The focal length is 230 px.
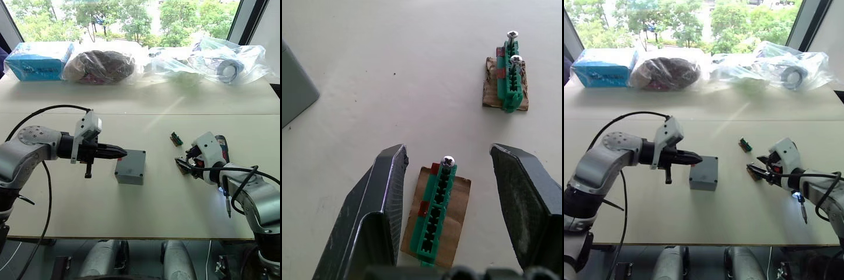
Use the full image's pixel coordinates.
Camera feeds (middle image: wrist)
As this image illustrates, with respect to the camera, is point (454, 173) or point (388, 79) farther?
point (388, 79)

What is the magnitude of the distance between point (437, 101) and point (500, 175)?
7.4 centimetres

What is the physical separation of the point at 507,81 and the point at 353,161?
103mm

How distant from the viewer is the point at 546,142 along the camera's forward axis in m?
0.131

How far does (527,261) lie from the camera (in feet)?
0.219

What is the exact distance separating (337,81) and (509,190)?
13.6 centimetres

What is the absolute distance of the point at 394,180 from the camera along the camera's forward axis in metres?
0.076

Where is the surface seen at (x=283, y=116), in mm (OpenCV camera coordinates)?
(-89, -15, 142)

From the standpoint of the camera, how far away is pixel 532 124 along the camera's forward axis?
0.138 metres

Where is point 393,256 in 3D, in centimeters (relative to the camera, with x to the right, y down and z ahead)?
(-0.9, 3.5, 6.8)

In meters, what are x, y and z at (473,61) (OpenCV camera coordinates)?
(0.037, -0.057, 0.164)

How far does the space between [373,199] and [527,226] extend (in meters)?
0.046

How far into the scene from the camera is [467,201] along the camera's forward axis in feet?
0.372

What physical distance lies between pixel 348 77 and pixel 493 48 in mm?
109

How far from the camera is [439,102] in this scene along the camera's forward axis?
0.488 ft

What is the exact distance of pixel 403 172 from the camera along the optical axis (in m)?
0.098

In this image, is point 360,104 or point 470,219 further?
point 360,104

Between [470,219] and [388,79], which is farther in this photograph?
[388,79]

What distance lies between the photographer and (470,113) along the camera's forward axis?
144mm

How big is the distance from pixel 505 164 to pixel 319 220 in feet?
0.318

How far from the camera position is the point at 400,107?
14.8cm
